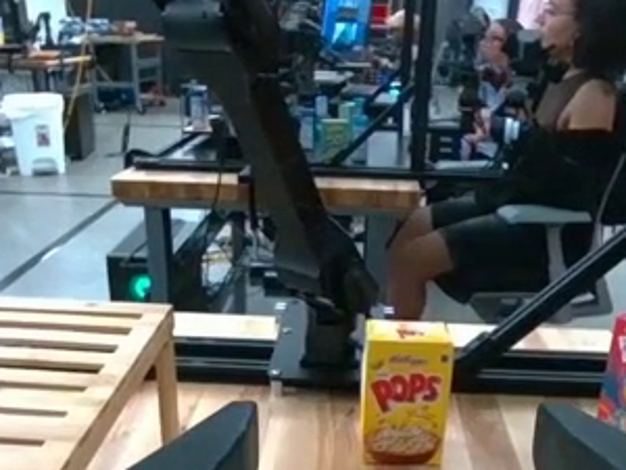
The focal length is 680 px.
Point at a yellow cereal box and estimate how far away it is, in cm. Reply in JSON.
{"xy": [407, 349], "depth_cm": 56.2}
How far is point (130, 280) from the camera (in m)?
2.144
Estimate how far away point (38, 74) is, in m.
5.043
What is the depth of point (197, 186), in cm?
164.7
